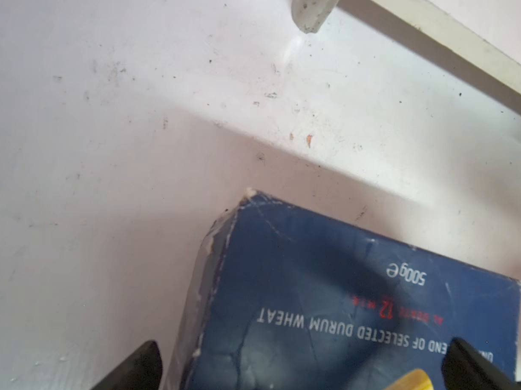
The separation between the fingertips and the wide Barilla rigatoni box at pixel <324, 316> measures 1.6cm.
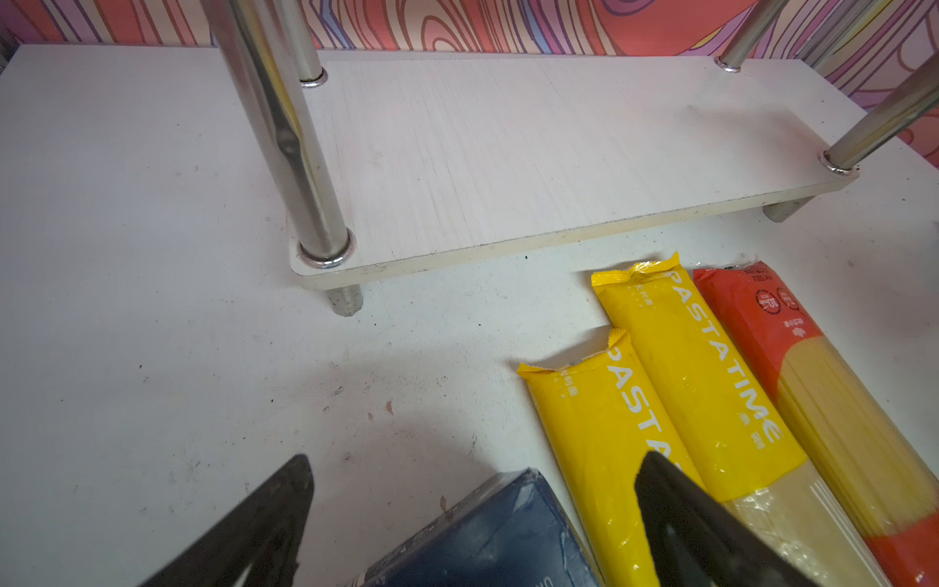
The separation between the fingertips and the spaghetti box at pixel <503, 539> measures 5.4cm.
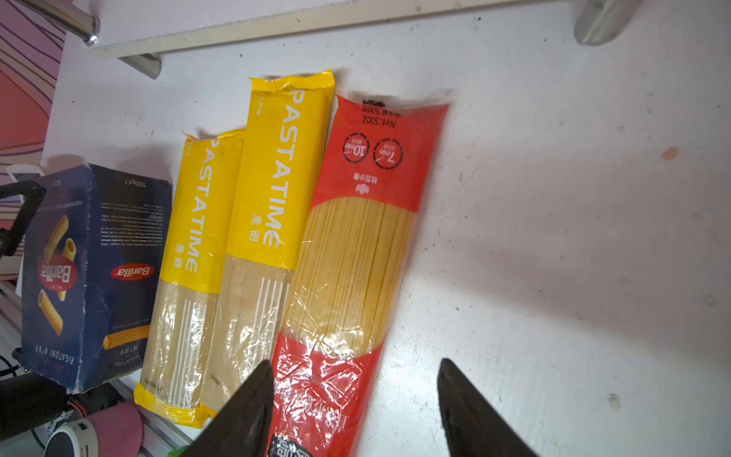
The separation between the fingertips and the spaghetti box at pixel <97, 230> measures 28.5cm.
